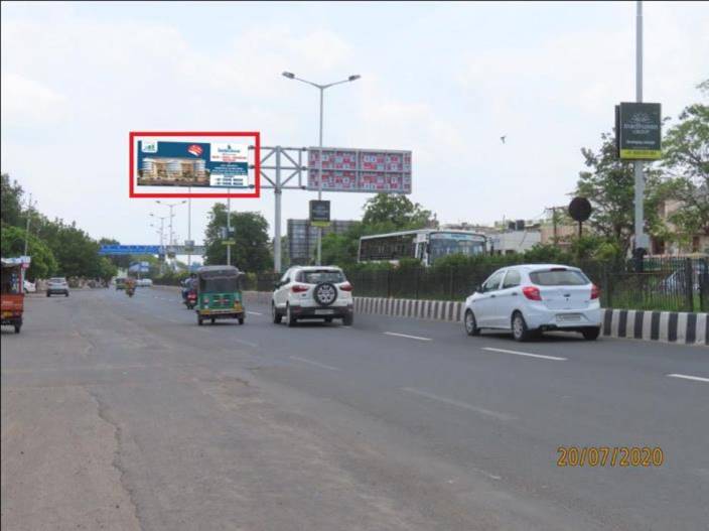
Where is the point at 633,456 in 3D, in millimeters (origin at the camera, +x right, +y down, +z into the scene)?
(2184, 1496, 6672)

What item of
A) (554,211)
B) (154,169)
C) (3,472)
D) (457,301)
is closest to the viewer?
(3,472)

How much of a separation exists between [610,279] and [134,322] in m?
14.2

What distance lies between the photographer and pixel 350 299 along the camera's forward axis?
24.5 m

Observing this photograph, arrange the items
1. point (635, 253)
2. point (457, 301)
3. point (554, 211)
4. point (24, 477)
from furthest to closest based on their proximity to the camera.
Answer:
point (554, 211) → point (457, 301) → point (635, 253) → point (24, 477)

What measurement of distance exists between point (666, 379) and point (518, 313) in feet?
21.3

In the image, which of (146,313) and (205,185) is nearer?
(146,313)

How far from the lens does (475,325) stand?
19750mm

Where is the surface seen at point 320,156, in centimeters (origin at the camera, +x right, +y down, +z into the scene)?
(-177, -571, 4478)

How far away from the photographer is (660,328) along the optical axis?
17.6 meters

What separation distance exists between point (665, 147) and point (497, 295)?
33.7m

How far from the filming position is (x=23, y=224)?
221 ft

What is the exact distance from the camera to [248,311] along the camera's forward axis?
36.2 m

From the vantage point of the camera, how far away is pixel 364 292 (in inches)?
1524

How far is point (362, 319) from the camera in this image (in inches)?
1127

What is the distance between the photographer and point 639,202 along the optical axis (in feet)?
72.2

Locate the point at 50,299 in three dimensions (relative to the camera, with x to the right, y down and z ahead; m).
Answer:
(-20.41, 2.30, 57.38)

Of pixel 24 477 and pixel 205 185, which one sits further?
pixel 205 185

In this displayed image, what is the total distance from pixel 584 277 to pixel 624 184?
90.1 feet

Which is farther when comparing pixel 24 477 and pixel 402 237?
pixel 402 237

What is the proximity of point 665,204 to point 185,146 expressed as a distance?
31.7m

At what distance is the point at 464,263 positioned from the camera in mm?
29750

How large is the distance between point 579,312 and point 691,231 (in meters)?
33.9
